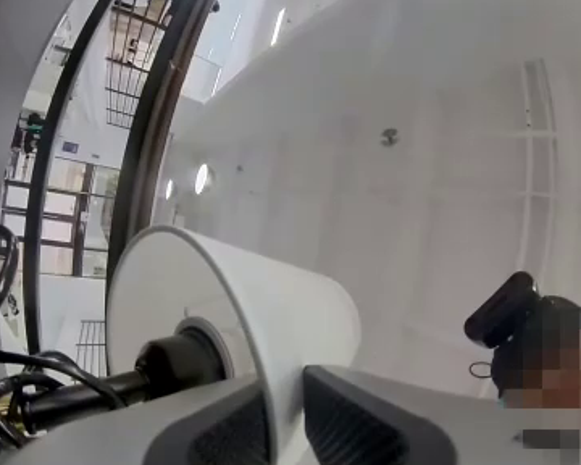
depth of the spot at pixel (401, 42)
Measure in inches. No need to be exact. 85 inches
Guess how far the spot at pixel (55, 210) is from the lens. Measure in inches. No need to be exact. 173 inches
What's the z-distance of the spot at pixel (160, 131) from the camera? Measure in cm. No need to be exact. 46 centimeters
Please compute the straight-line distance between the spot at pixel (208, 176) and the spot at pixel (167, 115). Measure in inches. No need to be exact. 139 inches
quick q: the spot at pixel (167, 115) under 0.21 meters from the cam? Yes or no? no
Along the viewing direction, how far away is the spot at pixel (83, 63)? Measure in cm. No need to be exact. 37 centimeters
